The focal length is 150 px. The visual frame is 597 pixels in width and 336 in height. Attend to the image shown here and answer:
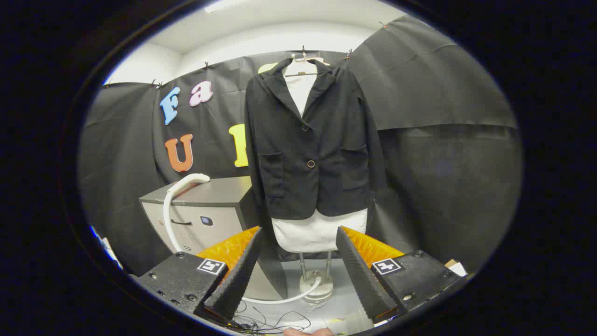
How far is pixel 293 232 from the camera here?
1.628 feet

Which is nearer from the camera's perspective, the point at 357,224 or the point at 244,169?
the point at 357,224

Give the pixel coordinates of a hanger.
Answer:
(303, 63)

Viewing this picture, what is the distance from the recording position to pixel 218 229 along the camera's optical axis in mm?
400

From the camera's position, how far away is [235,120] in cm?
88.5

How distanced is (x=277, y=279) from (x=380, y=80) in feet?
4.862

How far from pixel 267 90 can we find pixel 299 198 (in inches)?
17.38

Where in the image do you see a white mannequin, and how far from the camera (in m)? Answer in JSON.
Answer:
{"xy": [318, 230], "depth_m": 0.493}

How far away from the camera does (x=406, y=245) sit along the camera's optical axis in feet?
2.132

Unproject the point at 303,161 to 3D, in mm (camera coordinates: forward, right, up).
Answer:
(473, 1, 30)

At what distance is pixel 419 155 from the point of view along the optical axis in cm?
52.8

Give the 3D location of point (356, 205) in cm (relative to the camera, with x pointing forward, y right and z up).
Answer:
(48.5, 18.5, -13.8)

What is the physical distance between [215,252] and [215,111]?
1.074 m

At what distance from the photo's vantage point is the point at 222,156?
3.034 feet

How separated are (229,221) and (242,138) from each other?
678 millimetres

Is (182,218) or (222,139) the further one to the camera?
(222,139)

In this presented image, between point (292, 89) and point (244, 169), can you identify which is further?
point (244, 169)

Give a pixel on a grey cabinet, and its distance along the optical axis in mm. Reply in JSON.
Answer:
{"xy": [205, 210], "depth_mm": 378}

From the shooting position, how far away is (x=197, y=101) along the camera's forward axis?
785 mm

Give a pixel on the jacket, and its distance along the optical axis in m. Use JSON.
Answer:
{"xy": [313, 140], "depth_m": 0.467}

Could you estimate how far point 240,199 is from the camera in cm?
40.8
